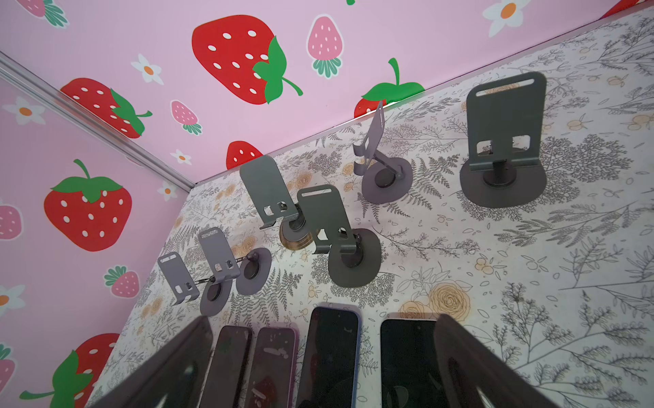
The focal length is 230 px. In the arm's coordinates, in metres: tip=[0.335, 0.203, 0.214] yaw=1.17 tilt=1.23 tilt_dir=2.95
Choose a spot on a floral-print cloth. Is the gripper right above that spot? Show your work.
Floral-print cloth: pixel (531, 282)
Going straight down, the gripper lands at: (423, 373)
Offset right in the image: about 0.116 m
Offset up in the image: about 0.061 m
Image right, in the arm's axes = (cos(yaw), sin(yaw)) = (cos(1.17), sin(1.17)) = (0.390, 0.921)
Image up, in the arm's axes = (-sin(yaw), cos(yaw)) = (-0.921, 0.390)
Move = offset right * image right + offset up * image up = 0.116 * (0.390, 0.921) + 0.061 * (-0.921, 0.390) = (-0.011, 0.131) m
Goal = tip + move = (0.335, 0.203) + (-0.011, 0.131) = (0.324, 0.334) m
Length of the move = sqrt((-0.011)^2 + 0.131^2) = 0.131 m
Lined up (within 0.02 m)? 0.131 >= 0.02, so no
